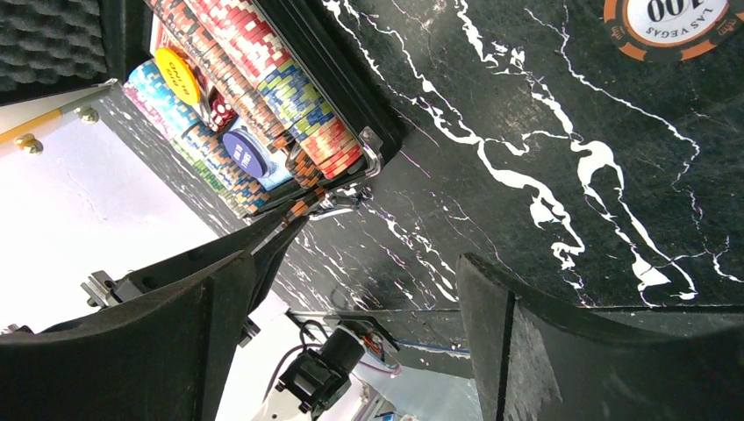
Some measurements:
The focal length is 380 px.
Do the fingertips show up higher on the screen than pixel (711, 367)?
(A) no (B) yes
(B)
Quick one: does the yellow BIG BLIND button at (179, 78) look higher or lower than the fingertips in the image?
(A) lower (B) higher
(B)
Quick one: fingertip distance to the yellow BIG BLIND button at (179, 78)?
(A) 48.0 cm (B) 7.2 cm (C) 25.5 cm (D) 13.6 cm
(C)
